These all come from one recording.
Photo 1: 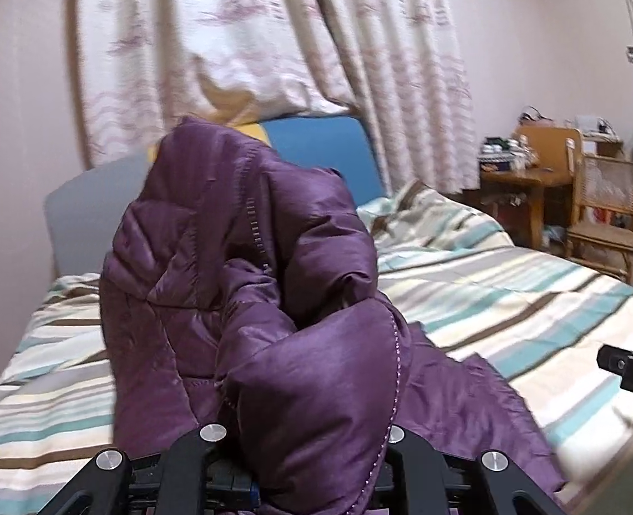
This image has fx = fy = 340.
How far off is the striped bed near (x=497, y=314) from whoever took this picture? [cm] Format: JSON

{"estimate_cm": 42.2}

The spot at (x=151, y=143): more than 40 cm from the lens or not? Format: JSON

{"estimate": true}

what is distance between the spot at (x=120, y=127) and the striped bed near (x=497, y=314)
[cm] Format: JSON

{"estimate_cm": 126.4}

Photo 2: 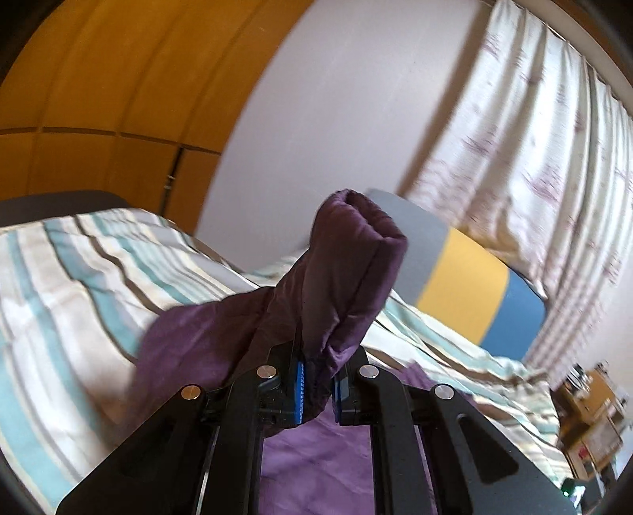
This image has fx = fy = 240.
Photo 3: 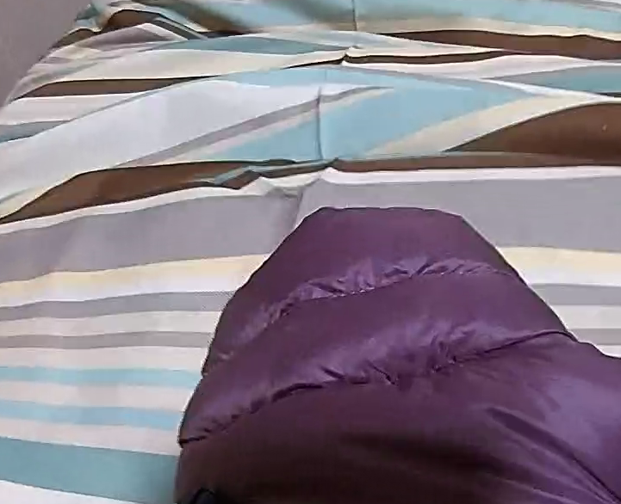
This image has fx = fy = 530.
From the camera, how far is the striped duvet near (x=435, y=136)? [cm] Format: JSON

{"estimate_cm": 27.9}

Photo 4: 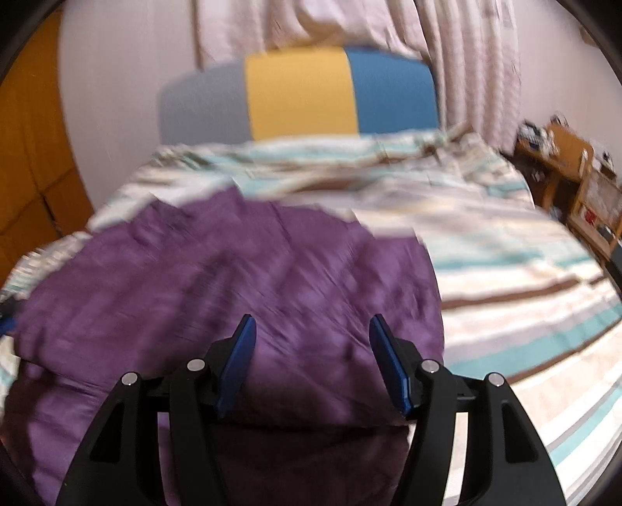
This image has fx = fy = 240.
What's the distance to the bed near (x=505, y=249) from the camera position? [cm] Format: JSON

{"estimate_cm": 22.0}

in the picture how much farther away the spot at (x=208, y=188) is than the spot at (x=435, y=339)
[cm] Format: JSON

{"estimate_cm": 30.8}

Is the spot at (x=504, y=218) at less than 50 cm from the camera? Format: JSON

{"estimate": true}

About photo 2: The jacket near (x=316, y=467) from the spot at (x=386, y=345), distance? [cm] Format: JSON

{"estimate_cm": 38.9}

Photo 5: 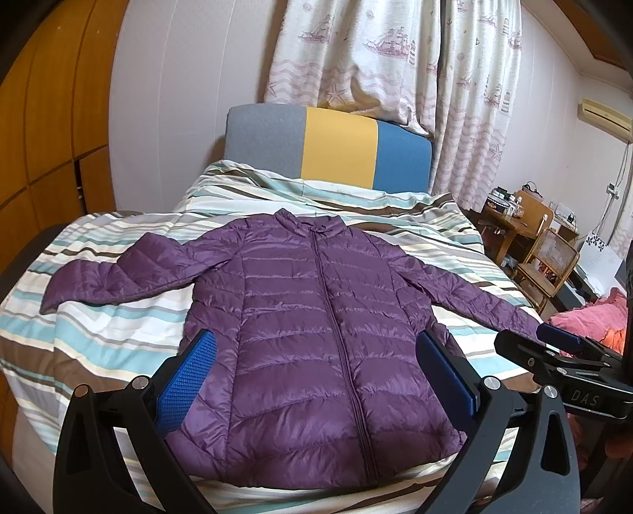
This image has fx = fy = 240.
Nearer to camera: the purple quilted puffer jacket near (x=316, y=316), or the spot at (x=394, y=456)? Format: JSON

{"estimate": "spot at (x=394, y=456)"}

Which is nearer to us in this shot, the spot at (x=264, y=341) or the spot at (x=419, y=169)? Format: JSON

{"estimate": "spot at (x=264, y=341)"}

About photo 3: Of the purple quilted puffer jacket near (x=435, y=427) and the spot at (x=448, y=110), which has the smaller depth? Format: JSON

{"estimate": "purple quilted puffer jacket near (x=435, y=427)"}

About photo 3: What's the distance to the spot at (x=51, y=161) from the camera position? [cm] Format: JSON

{"estimate_cm": 38.9}

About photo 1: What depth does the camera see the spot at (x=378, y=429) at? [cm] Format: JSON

{"estimate_cm": 7.1}

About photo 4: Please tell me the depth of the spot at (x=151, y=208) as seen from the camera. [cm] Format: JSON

{"estimate_cm": 29.9}

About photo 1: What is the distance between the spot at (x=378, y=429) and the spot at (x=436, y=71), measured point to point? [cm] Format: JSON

{"estimate_cm": 161.9}

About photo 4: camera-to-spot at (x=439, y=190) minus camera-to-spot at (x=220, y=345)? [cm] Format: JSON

{"estimate_cm": 22.7}

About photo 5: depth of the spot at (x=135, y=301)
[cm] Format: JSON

{"estimate_cm": 35.6}

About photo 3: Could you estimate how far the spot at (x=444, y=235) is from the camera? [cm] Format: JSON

{"estimate_cm": 12.9}

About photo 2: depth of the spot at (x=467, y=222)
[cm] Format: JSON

{"estimate_cm": 101.8}

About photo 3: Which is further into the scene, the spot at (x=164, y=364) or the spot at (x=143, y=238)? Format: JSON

{"estimate": "spot at (x=143, y=238)"}

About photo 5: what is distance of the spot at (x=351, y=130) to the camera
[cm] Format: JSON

{"estimate_cm": 111.2}

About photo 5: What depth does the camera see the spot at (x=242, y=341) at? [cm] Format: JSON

{"estimate_cm": 31.4}

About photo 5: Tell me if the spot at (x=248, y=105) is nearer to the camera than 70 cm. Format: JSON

{"estimate": false}

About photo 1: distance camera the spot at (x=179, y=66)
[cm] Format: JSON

{"estimate_cm": 97.8}

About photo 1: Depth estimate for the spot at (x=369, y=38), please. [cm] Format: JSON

{"estimate_cm": 117.7}

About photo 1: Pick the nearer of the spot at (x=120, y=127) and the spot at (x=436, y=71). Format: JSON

{"estimate": "spot at (x=120, y=127)"}

